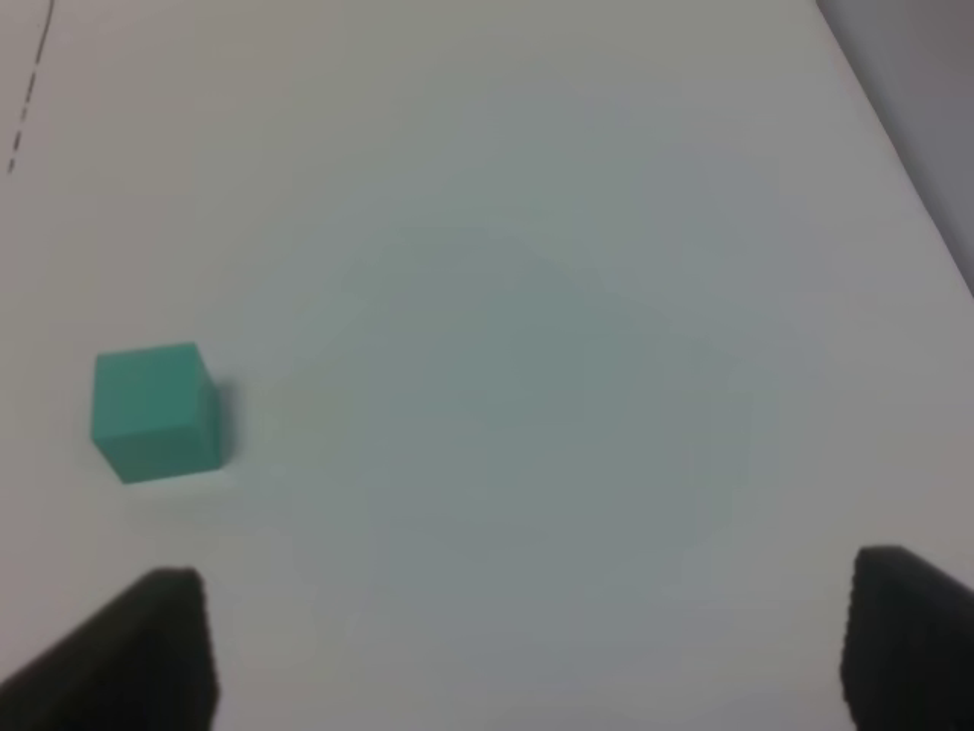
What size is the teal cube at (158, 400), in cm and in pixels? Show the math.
True size ≈ 5.6 cm
Endpoints: (151, 347), (168, 477)
Size in pixels = √((168 − 151)² + (477 − 347)²) = 131 px
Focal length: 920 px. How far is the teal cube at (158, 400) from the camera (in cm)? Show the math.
Depth = focal length × true size ÷ size in pixels = 920 × 5.6 ÷ 131 = 39.3 cm
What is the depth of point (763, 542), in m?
0.39
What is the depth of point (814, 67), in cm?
58.7
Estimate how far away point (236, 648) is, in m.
0.36
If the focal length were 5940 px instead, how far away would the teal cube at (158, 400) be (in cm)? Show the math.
Depth = focal length × true size ÷ size in pixels = 5940 × 5.6 ÷ 131 = 253.9 cm
